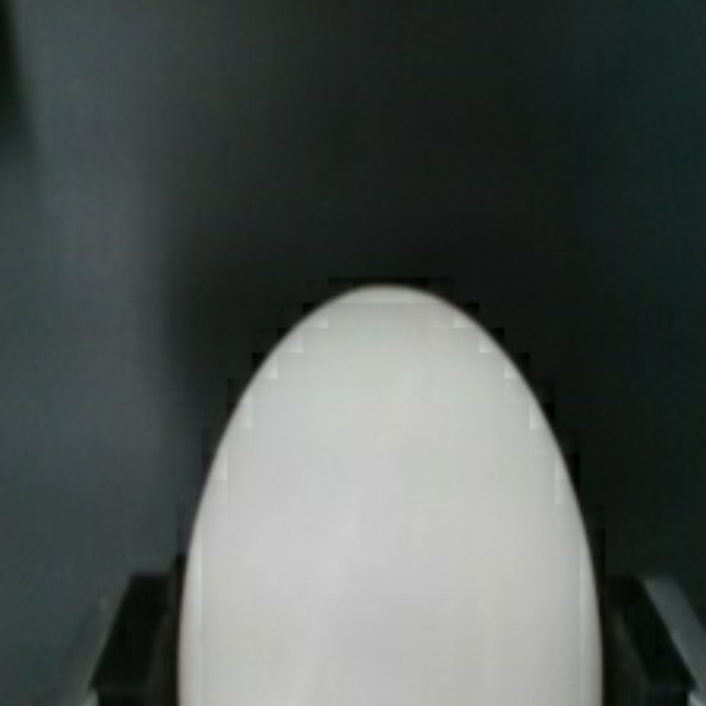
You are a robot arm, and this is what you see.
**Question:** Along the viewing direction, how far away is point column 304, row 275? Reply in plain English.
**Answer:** The depth is 0.105 m.

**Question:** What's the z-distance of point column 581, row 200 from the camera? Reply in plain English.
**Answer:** 0.098 m or so.

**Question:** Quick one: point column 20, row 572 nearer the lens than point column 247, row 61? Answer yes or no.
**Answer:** no

